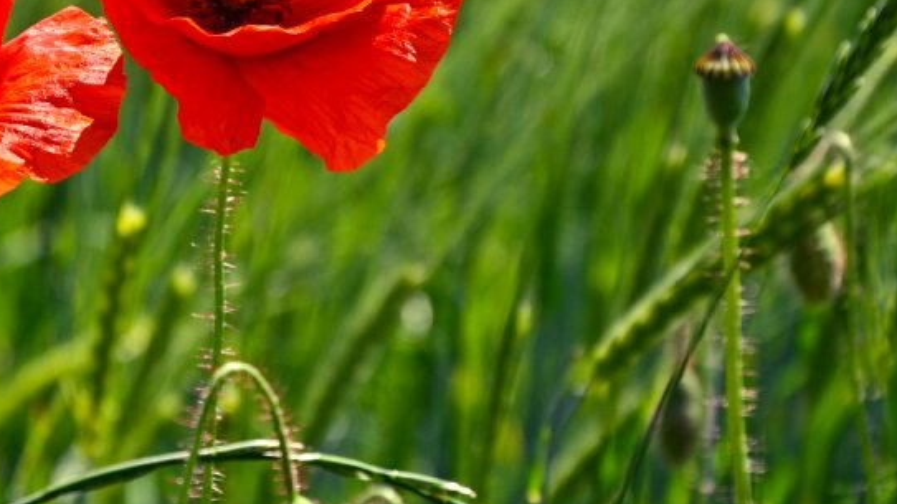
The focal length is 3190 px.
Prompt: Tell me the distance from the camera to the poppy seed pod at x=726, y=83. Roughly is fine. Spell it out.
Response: fifty-four centimetres

